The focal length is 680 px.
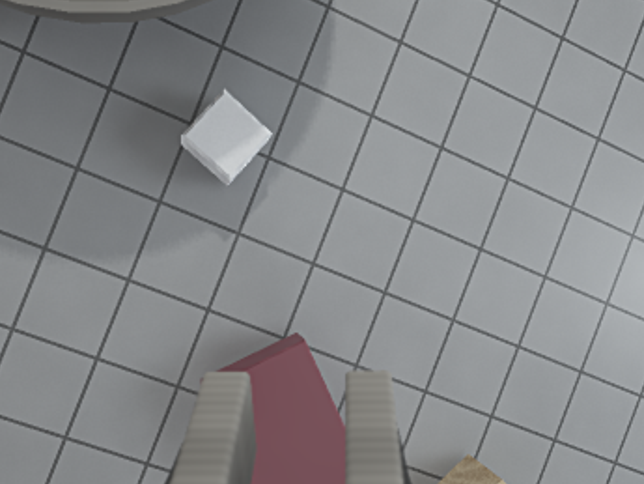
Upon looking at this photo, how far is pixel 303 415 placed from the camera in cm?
24.2

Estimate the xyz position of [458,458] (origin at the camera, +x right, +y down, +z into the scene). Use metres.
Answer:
(0.057, 0.090, 0.276)

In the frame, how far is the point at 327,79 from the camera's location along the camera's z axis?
0.27 meters

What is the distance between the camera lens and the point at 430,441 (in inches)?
10.76

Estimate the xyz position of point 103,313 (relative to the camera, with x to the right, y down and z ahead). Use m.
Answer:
(-0.081, 0.026, 0.250)

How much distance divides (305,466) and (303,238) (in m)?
0.09

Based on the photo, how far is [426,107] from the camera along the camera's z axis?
0.27 m

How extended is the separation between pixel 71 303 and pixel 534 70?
20.5 cm

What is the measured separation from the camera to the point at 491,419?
0.28 metres

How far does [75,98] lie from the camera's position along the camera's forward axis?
0.819ft

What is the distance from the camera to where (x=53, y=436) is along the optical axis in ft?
0.81

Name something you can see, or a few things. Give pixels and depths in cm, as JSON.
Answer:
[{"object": "box", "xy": [297, 453], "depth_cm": 24.1}, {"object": "cube", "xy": [224, 137], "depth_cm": 23.7}]

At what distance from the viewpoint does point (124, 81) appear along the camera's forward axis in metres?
0.25
